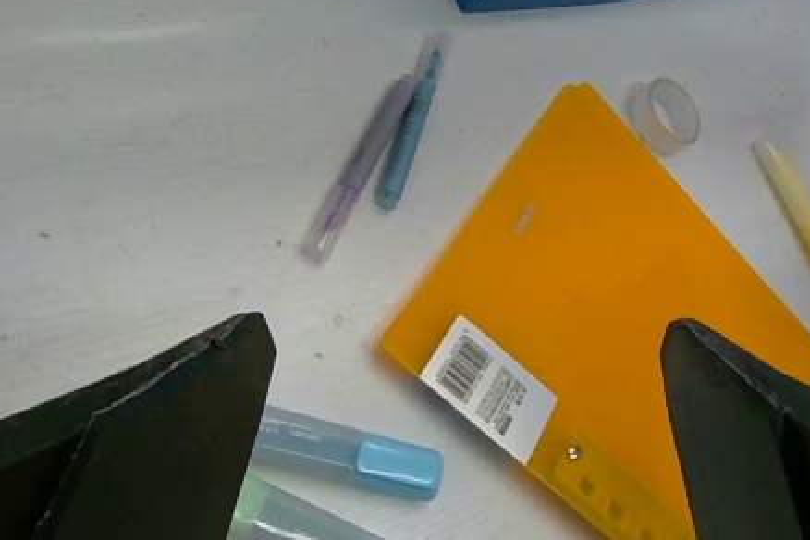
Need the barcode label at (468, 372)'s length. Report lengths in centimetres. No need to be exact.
7 centimetres
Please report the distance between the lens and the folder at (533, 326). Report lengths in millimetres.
403 millimetres
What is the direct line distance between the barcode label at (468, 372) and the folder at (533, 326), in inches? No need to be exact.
2 inches
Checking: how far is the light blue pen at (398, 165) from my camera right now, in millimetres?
379 millimetres
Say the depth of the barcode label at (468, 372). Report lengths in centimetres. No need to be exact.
36 centimetres
